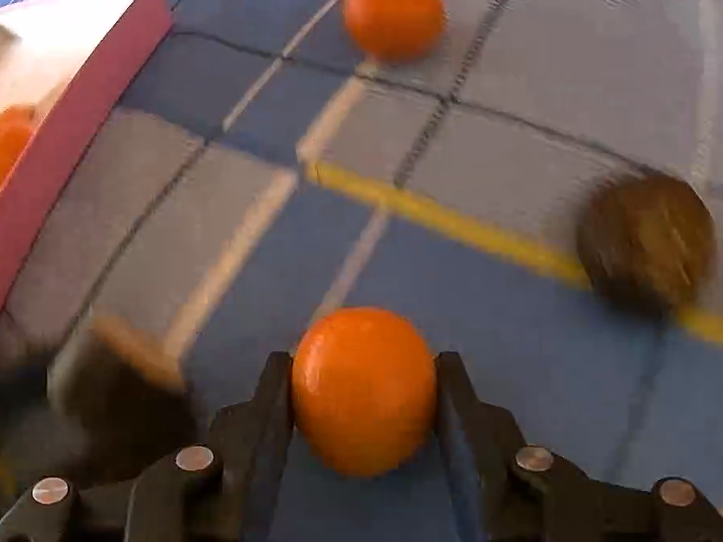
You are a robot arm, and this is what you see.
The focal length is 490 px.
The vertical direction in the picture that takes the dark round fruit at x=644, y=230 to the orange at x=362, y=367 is down.
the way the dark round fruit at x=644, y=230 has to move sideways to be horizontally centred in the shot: left.
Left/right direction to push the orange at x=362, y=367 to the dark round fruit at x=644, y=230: right.
